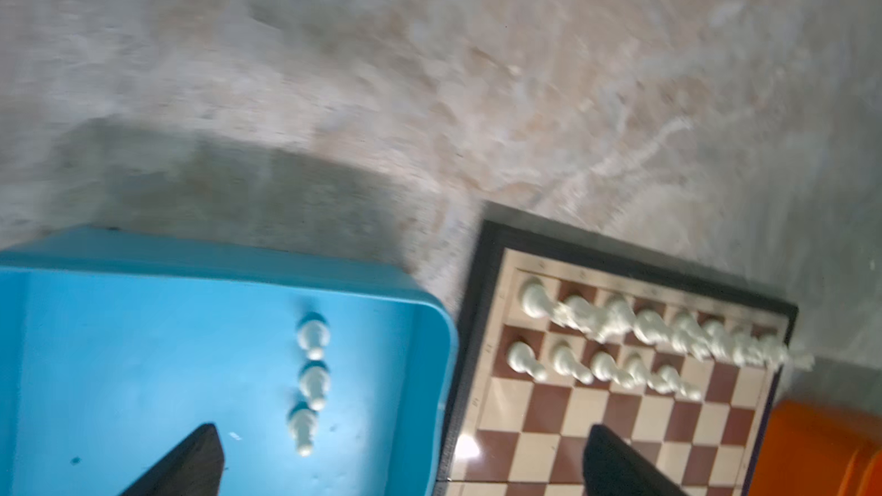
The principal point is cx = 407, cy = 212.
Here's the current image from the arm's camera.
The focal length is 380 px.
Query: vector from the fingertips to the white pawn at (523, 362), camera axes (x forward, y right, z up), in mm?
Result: (128, 72, -24)
